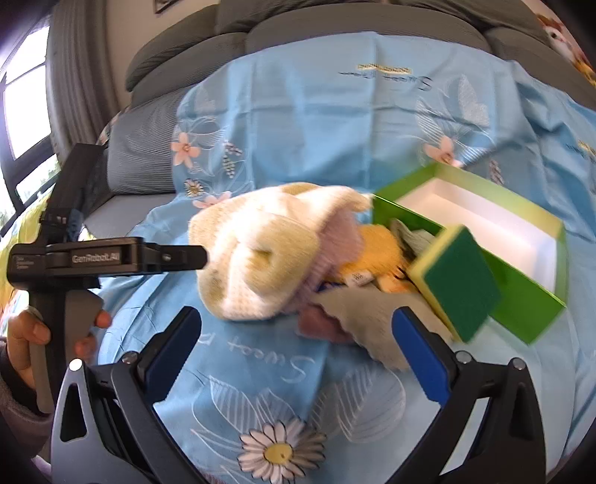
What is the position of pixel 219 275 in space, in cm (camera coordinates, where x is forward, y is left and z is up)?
(21.9, 8.0, -3.2)

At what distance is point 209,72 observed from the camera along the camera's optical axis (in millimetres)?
547

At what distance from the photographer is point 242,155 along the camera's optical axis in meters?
0.492

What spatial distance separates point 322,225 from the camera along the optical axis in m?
0.192

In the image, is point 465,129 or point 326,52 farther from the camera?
point 326,52

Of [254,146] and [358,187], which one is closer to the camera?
[358,187]

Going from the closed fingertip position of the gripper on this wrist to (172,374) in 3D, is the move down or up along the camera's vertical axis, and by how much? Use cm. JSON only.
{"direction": "down", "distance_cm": 1.7}

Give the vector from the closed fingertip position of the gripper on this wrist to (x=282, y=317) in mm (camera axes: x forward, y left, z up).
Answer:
(109, 20, -43)

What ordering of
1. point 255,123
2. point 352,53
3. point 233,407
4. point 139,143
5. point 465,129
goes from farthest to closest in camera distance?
point 139,143, point 255,123, point 352,53, point 465,129, point 233,407

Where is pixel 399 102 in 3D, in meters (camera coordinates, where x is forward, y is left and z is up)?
(0.322, -0.178, 0.250)

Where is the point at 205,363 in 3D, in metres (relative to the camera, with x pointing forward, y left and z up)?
(0.199, 0.098, -0.125)

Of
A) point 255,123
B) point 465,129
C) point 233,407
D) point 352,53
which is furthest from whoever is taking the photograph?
point 255,123

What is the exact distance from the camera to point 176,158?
0.507m

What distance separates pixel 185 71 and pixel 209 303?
0.825 m

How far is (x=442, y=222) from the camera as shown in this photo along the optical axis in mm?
319

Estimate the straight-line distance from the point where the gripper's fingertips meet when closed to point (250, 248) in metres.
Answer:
0.077

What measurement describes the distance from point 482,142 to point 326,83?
12.29 inches

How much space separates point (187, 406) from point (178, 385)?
0.027m

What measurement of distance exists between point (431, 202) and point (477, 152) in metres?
0.137

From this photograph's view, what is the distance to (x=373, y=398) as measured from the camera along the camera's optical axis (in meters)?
0.149

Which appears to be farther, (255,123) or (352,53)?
(255,123)

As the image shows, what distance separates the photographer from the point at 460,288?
0.493ft

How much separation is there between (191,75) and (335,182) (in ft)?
2.143

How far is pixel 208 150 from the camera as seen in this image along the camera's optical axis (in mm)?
505

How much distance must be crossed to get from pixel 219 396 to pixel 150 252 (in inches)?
5.78

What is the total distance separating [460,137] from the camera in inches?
11.82

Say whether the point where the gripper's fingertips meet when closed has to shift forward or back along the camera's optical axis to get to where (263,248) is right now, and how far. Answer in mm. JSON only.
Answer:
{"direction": "forward", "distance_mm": 33}
